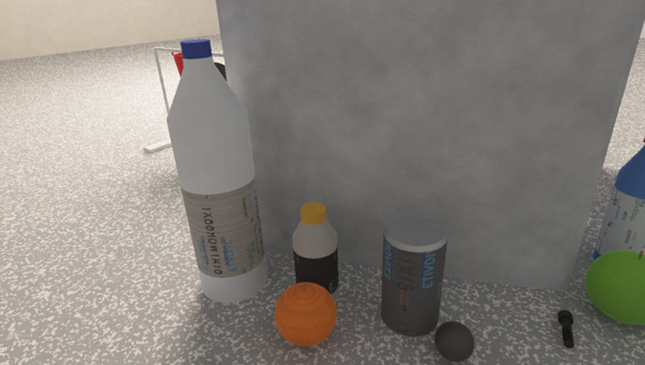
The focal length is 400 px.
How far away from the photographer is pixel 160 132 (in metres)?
1.154

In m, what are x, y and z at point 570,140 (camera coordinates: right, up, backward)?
(0.262, 0.045, -0.427)

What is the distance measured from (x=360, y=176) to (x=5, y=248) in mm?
583

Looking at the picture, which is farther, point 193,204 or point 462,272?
point 462,272

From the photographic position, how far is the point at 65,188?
0.838 m

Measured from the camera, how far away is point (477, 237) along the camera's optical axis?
50.5cm

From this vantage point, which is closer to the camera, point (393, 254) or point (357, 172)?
point (393, 254)

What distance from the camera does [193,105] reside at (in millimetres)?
412

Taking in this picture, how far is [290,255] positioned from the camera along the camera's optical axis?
1.959ft

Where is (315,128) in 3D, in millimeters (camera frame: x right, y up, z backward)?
(-9, 67, -498)

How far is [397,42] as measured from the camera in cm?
43.1

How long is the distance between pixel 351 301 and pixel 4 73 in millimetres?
2584

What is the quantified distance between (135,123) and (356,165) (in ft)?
3.211

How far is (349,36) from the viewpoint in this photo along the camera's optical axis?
17.35 inches

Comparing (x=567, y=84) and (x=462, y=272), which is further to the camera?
(x=462, y=272)

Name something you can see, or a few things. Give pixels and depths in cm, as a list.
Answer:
- bolt [567, 327]: 43.9 cm
- can [412, 274]: 40.9 cm
- bottle [316, 249]: 46.0 cm

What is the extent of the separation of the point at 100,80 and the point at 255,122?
5.765 feet

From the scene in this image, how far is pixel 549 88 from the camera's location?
1.350 ft
